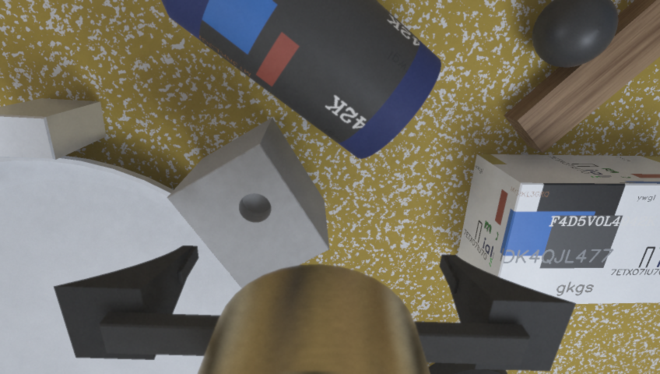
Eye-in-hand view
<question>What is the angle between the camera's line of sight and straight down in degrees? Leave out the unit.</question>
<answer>22</answer>
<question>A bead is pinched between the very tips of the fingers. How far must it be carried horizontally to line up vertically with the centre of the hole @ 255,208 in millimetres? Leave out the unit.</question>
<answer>33</answer>
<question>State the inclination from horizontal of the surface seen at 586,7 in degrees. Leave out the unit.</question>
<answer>38</answer>
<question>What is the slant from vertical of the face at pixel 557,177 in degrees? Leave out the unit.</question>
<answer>0</answer>
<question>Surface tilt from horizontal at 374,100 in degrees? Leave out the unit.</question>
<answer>4</answer>
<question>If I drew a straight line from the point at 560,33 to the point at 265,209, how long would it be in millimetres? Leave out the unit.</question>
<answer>183</answer>
